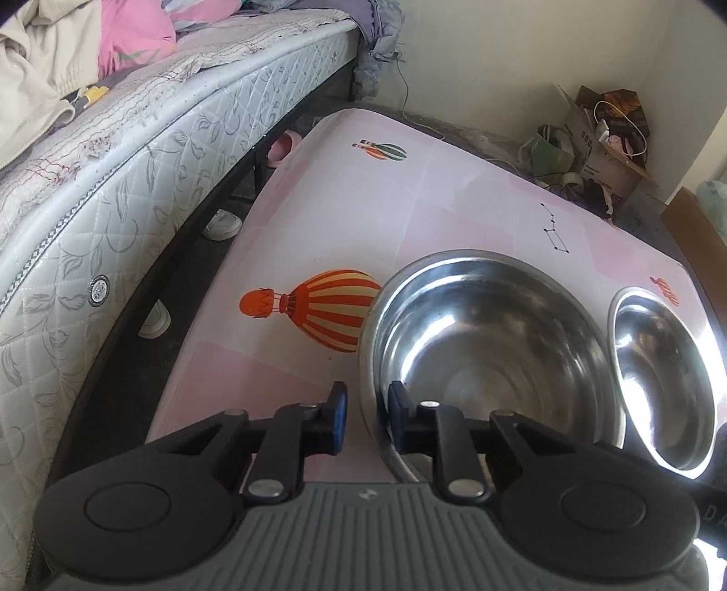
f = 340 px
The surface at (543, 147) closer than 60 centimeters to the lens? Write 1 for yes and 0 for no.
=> 0
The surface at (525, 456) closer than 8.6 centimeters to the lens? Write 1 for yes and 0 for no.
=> 1
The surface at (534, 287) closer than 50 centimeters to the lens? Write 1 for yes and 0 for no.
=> 1
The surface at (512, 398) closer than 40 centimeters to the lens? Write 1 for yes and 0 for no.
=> 1
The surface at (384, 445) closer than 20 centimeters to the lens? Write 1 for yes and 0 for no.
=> 1
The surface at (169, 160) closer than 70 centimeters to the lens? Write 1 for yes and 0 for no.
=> 1
